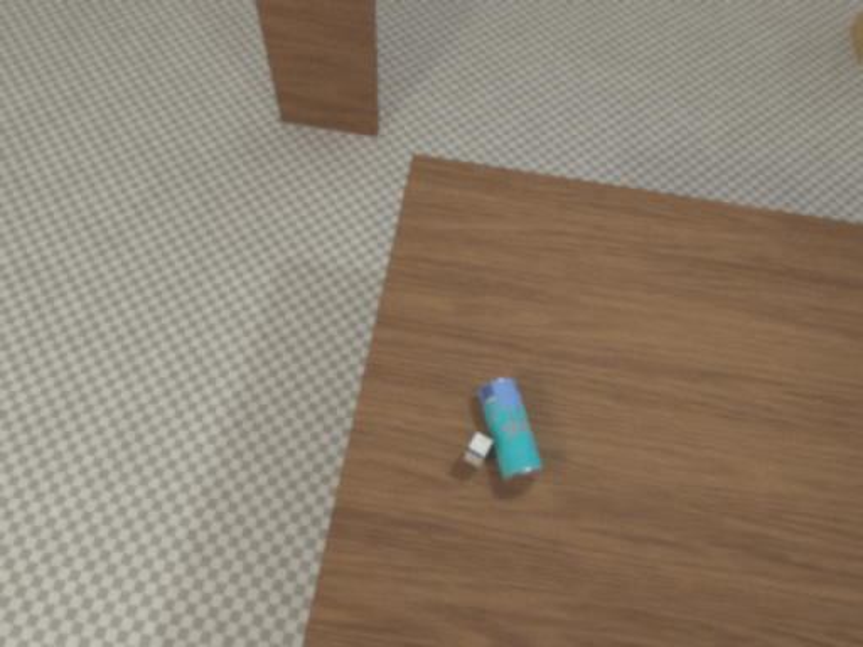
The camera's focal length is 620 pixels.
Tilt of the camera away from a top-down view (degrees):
27
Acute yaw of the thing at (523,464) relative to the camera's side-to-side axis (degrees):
77
